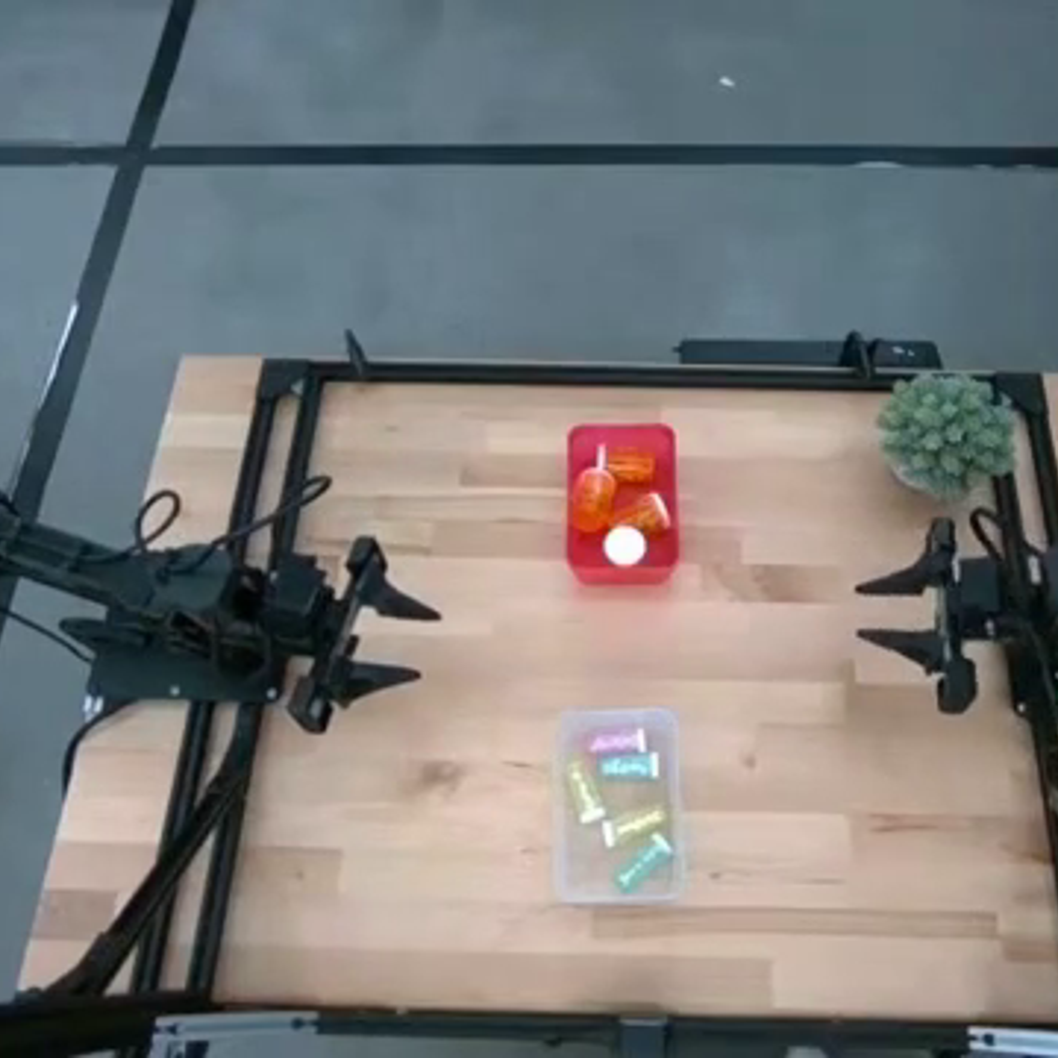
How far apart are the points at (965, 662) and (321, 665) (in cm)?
57.5
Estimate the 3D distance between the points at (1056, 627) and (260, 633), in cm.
72.9
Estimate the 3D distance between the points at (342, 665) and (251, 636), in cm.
9.9
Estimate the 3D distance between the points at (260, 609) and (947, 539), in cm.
64.7
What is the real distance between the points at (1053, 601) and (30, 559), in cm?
92.5
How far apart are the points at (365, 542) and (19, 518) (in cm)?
32.4
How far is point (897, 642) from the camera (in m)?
0.889
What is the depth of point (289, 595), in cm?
79.0
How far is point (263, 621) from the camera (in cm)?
83.8
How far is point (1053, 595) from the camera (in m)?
0.816
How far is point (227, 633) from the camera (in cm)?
85.1
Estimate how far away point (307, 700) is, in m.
0.793
